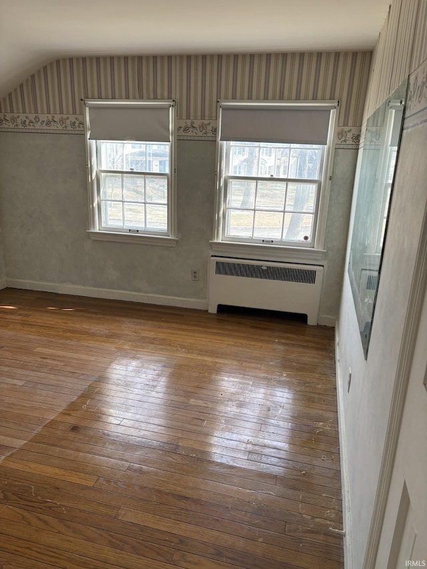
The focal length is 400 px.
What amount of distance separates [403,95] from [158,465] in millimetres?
2113

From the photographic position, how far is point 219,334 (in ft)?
12.6

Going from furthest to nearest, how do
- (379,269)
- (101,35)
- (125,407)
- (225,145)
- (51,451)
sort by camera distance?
1. (225,145)
2. (101,35)
3. (125,407)
4. (51,451)
5. (379,269)

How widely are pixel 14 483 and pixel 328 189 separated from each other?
3396 mm

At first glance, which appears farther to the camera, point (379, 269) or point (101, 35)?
point (101, 35)

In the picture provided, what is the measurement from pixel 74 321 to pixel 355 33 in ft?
11.6

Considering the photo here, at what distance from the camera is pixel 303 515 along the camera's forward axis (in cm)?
190

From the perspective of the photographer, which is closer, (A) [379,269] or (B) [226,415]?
(A) [379,269]

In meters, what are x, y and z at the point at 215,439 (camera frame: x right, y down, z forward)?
(0.01, 0.93, 2.38)

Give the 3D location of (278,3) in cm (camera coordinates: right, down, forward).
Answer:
(41, -178, 251)

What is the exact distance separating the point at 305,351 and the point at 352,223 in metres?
1.18

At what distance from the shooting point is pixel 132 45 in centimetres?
358

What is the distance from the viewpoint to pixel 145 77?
396 cm

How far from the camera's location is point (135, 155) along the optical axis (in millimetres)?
4246

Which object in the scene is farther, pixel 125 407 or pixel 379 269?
pixel 125 407

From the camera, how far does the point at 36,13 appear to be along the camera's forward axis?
113 inches

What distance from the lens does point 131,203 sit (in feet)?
14.4

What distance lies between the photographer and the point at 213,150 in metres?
4.02

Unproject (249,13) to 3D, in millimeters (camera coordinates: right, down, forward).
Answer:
(244, -1851, 2719)

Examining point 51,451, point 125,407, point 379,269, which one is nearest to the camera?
point 379,269

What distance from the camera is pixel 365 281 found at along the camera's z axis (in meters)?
2.06

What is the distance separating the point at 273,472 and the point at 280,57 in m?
3.45

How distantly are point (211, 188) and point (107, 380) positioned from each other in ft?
7.19
